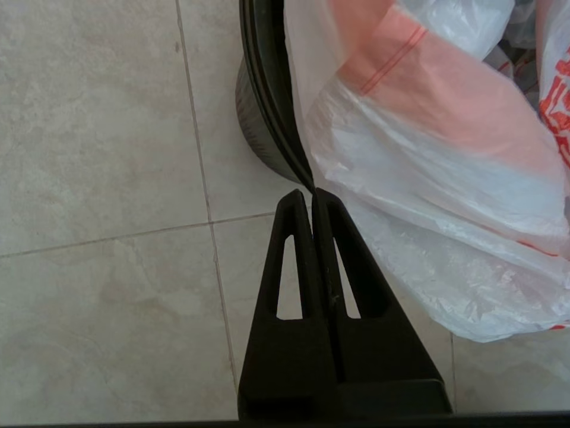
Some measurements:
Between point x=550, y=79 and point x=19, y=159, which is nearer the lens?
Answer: point x=550, y=79
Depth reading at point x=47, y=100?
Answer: roughly 15.6 inches
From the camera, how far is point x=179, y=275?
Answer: roughly 17.7 inches
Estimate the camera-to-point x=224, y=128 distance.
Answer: roughly 17.4 inches
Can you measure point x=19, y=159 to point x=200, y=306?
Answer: roughly 9.9 inches
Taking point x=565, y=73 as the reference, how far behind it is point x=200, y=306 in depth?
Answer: roughly 10.7 inches
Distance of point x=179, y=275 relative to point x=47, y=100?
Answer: roughly 9.1 inches
